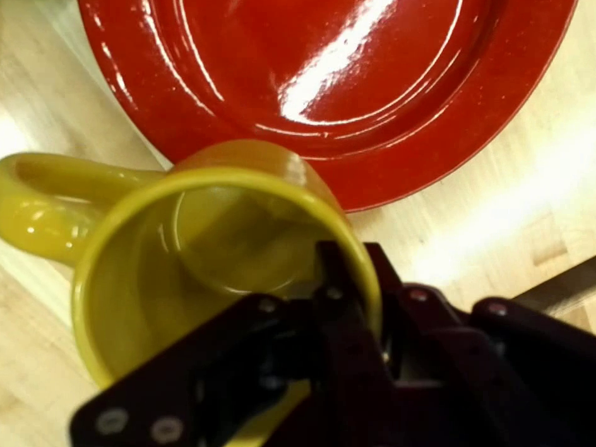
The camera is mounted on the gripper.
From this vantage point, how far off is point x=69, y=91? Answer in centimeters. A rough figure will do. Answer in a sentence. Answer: From the lens, point x=69, y=91 is about 26 centimeters away.
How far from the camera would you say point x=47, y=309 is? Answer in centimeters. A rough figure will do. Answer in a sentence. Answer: Seen from the camera, point x=47, y=309 lies at a depth of 32 centimeters.
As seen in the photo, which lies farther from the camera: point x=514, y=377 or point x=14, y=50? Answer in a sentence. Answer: Comparing point x=514, y=377 with point x=14, y=50, the object at greater depth is point x=14, y=50.
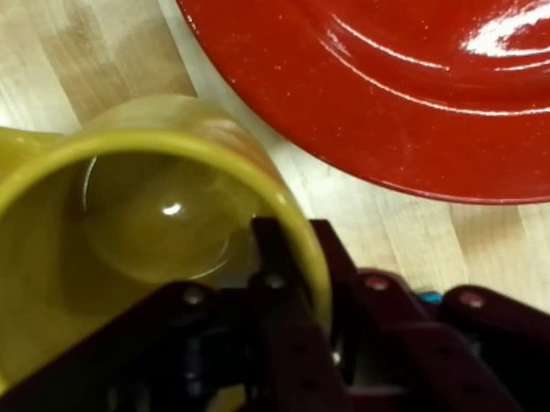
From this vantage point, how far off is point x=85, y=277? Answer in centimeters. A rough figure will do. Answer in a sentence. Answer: From the lens, point x=85, y=277 is about 19 centimeters away.
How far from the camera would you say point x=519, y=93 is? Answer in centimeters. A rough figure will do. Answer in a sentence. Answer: Seen from the camera, point x=519, y=93 lies at a depth of 23 centimeters.
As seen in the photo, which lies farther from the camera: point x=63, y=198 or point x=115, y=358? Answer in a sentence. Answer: Comparing point x=63, y=198 with point x=115, y=358, the object at greater depth is point x=63, y=198.
